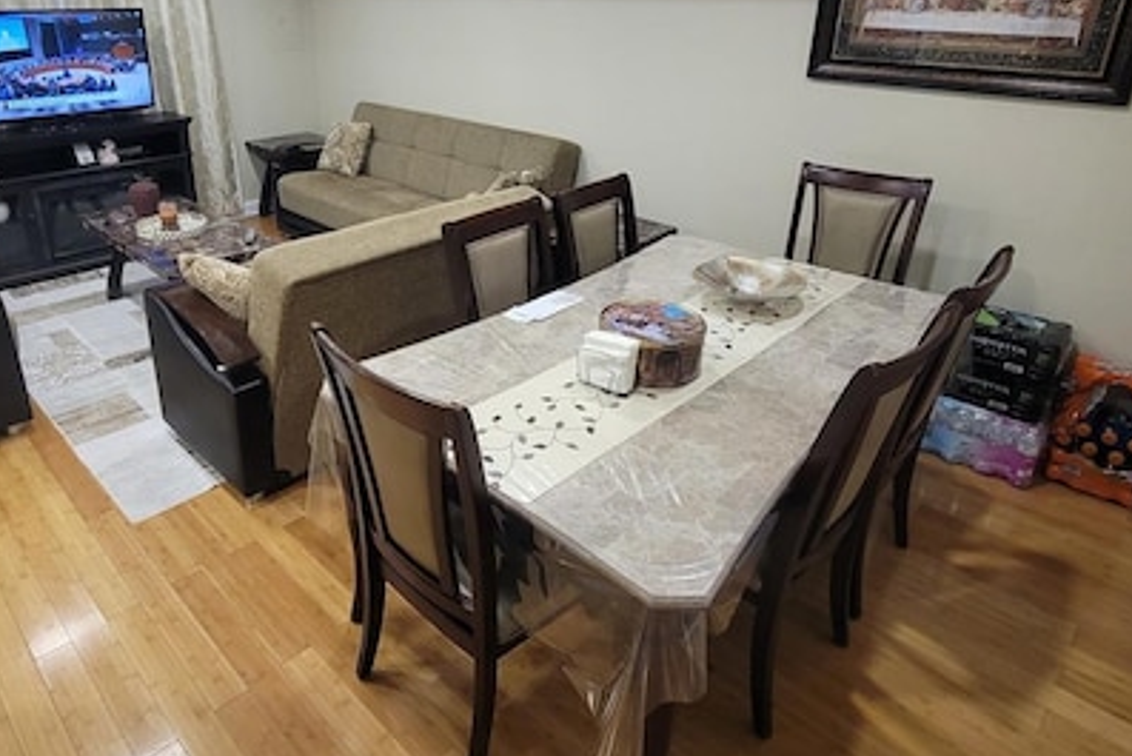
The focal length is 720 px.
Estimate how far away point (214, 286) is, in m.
2.459
